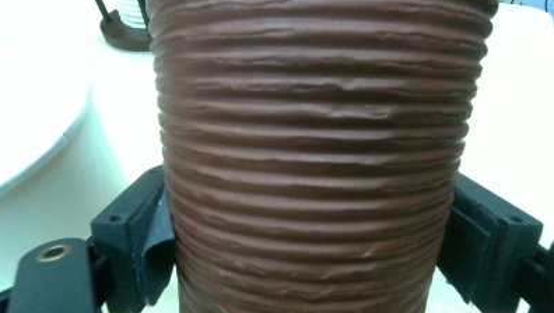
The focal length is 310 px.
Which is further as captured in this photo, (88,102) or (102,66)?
(102,66)

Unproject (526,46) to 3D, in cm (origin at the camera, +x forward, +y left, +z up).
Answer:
(27.7, -22.4, 9.9)

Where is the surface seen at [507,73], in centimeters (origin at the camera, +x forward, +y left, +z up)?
(24.9, -18.6, 6.7)

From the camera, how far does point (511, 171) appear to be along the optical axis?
0.177 m

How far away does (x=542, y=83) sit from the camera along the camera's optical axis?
0.239 metres

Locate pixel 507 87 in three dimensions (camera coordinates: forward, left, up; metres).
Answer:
(0.236, -0.176, 0.053)

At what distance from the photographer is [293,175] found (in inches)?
1.97

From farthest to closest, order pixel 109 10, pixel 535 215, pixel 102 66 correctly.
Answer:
pixel 109 10 > pixel 102 66 > pixel 535 215

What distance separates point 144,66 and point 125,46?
0.038 metres

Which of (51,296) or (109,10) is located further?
(109,10)

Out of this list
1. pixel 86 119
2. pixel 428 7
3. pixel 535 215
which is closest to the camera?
pixel 428 7

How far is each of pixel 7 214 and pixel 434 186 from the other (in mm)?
92

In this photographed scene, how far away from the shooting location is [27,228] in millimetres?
74

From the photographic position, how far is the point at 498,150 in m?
0.189

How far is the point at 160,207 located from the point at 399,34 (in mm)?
62

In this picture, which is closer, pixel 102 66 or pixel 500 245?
pixel 500 245

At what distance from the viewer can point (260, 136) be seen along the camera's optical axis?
4.9 centimetres

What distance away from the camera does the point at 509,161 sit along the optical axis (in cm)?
18.3

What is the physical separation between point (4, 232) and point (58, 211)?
1.2 centimetres

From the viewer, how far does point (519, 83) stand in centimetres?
24.0

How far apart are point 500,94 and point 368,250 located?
0.239 m

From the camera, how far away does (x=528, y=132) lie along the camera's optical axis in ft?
0.658
